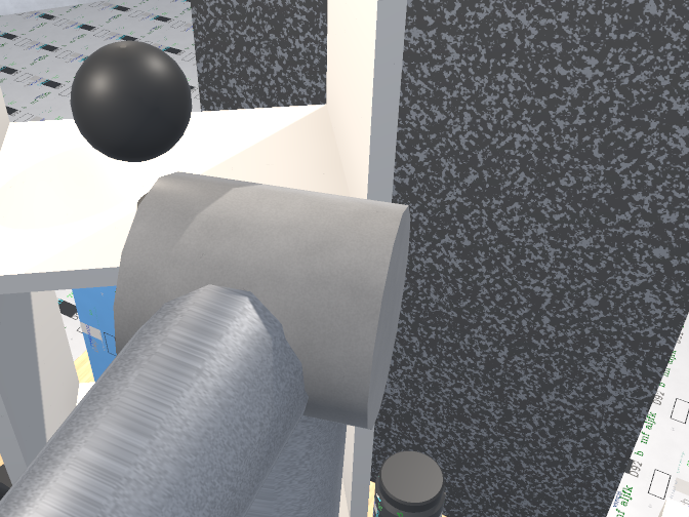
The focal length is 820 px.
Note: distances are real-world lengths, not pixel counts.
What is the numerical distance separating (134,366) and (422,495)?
0.57 metres

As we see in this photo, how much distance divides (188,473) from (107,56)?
0.30 m

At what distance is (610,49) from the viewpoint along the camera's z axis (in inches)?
33.71

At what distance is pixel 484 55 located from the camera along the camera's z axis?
3.035ft

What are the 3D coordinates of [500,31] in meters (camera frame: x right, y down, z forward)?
(0.169, -0.246, 0.900)

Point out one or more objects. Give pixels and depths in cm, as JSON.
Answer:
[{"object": "jar", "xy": [409, 486], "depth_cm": 77.4}, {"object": "ball", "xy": [131, 101], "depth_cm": 45.2}]

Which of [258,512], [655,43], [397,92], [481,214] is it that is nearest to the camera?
[258,512]

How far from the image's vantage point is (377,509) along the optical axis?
795mm

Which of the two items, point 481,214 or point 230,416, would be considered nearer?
point 230,416

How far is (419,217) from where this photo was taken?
110.1 cm

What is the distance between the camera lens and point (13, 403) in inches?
19.55

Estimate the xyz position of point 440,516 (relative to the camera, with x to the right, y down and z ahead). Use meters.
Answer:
(0.092, 0.248, 0.796)

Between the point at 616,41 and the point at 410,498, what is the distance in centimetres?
49.7

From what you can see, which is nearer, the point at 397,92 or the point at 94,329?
the point at 397,92

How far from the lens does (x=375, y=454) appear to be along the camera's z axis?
145.4 cm

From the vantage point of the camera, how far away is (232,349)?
0.834 ft

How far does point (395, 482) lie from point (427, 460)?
4.2 centimetres

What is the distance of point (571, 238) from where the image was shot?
3.305 ft
